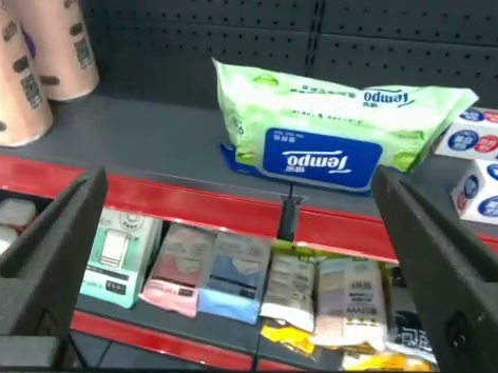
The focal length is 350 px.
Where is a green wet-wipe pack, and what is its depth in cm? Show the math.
Pixel: (319, 130)
Edge pixels: (334, 188), (345, 85)
Size in pixels = √((345 - 334)² + (188 - 85)²) = 104 px
Actual size ≈ 9.2 cm
Depth = focal length × actual size / size in pixels = 350 × 9.2 / 104 = 31.0 cm
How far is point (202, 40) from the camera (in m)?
0.541
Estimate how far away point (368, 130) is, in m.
0.273
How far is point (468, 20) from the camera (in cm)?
43.6
